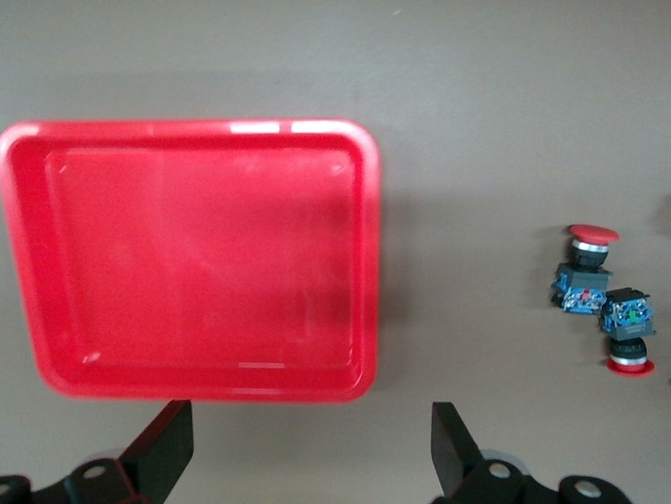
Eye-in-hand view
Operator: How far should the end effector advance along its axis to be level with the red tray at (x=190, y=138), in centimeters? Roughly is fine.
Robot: 19
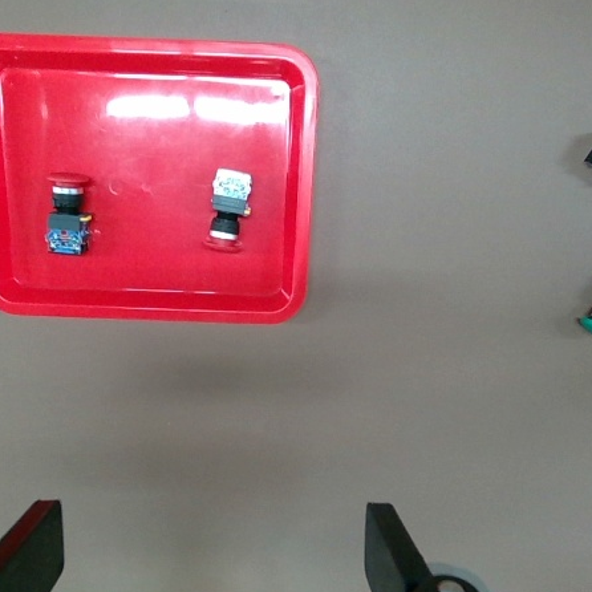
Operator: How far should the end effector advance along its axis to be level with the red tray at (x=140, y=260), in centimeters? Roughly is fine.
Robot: 39
